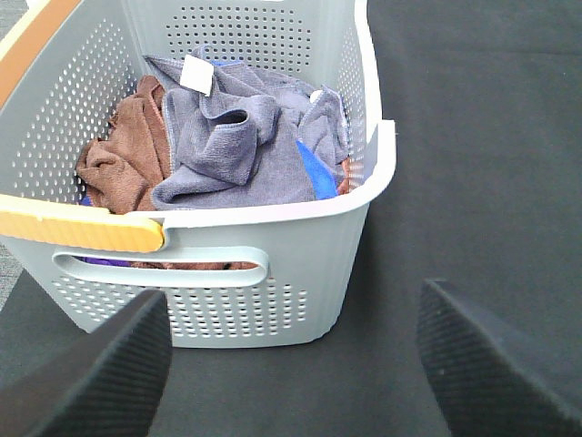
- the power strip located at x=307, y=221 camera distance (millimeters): No power strip visible.
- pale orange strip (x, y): x=82, y=232
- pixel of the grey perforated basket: x=226, y=309
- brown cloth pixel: x=123, y=149
